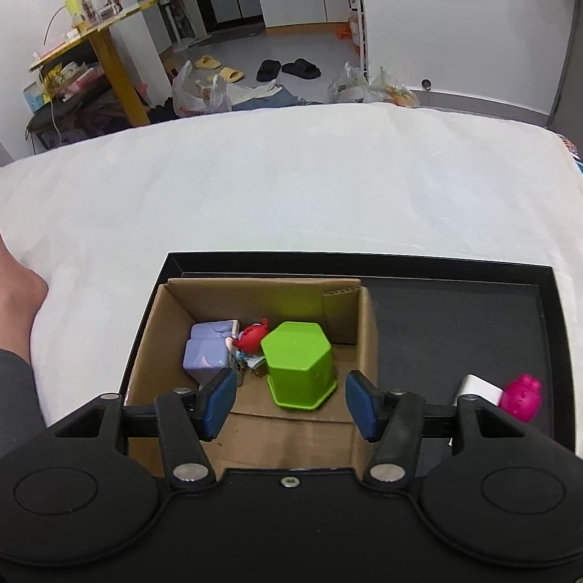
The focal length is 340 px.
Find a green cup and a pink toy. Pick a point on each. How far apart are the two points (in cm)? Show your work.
Green cup: pixel (300, 363), depth ≈ 22.1 cm
Pink toy: pixel (520, 397), depth ≈ 20.7 cm
Offset across the image ≈ 17.4 cm
Depth offset = 22.1 - 20.7 = 1.4 cm
Total distance = sqrt(offset across the image^2 + depth offset^2) = sqrt(17.4^2 + 1.4^2) = 17.5 cm
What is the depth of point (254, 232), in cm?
38.6
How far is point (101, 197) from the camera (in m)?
0.49
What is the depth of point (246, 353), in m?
0.25
